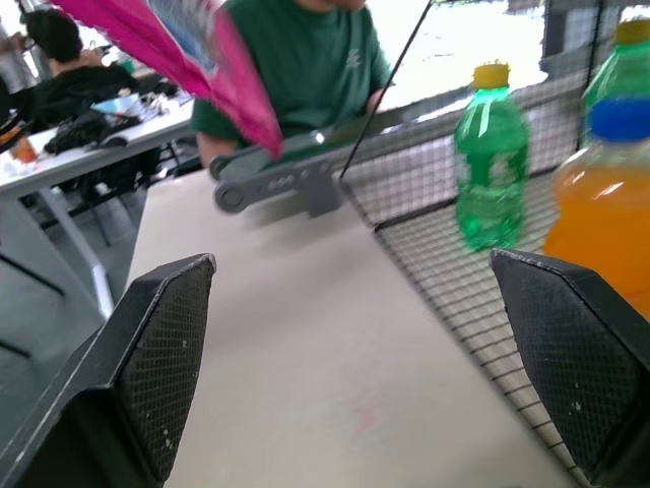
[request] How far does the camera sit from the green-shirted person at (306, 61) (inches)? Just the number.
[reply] 31.5
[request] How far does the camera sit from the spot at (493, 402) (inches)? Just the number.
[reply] 9.7
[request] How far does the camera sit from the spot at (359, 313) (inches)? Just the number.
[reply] 13.4
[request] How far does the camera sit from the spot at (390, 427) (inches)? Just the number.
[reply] 9.8
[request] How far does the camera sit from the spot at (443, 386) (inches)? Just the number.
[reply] 10.4
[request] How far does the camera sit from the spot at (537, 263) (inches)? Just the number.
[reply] 3.2
